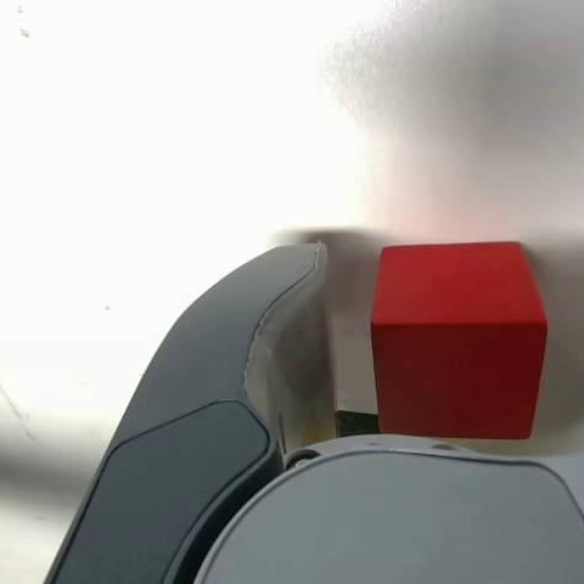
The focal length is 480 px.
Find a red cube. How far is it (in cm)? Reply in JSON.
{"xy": [459, 321], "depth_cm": 10.7}
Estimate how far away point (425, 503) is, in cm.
5.5
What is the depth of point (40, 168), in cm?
15.0
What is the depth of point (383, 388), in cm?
11.9
